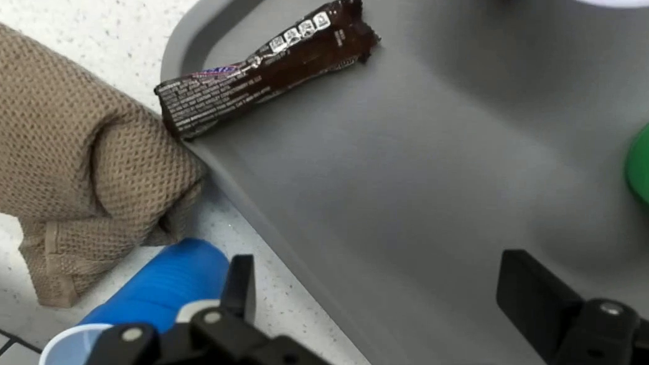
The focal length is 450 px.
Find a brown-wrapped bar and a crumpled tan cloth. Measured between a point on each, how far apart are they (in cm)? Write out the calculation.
Brown-wrapped bar: at (262, 65), depth ≈ 23.7 cm
Crumpled tan cloth: at (32, 125), depth ≈ 25.1 cm
Offset in the image plane ≈ 13.1 cm
Depth offset = 25.1 - 23.7 = 1.4 cm
Total distance = √(offset in the image plane² + depth offset²) = √(13.1² + 1.4²) = 13.2 cm
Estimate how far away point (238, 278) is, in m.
0.139
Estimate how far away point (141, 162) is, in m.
0.249
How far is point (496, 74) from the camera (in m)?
0.254
